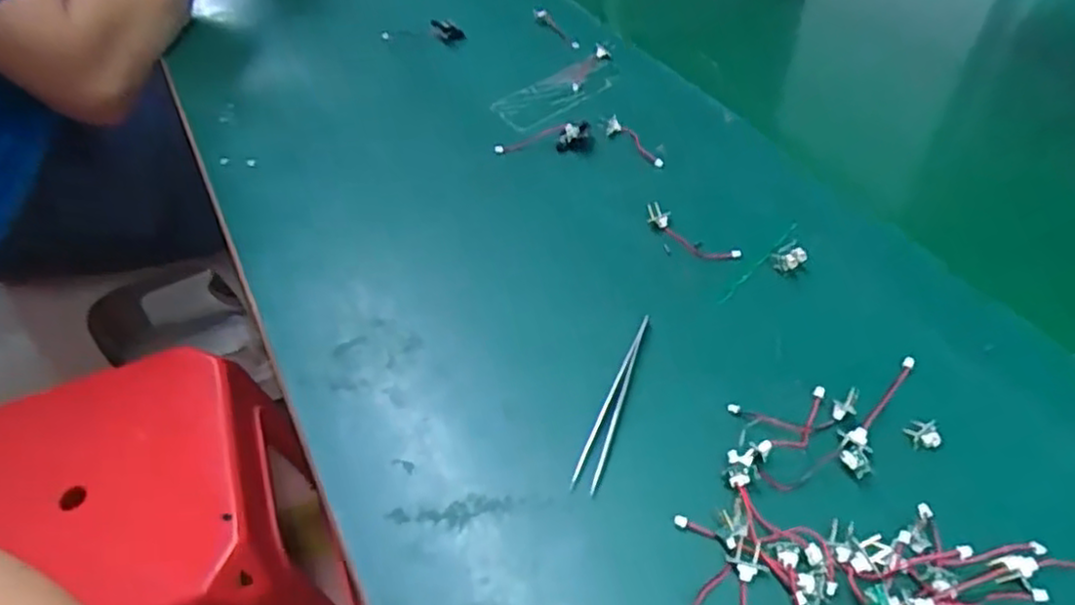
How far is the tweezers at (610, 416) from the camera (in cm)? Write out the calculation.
Edges: (648, 316), (589, 495)
Actual size across the view ≈ 9.3 cm
Size in pixels = √((648 - 589)² + (495 - 316)²) = 188 px
Focal length ≈ 700 px
Distance from the camera = focal length · actual size / size in pixels = 700 · 9.3 / 188 = 34.6 cm
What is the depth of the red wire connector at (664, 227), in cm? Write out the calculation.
Edges: (646, 205), (739, 259)
Actual size across the view ≈ 6.4 cm
Size in pixels = √((739 - 646)² + (259 - 205)²) = 108 px
Distance from the camera = focal length · actual size / size in pixels = 700 · 6.4 / 108 = 41.5 cm
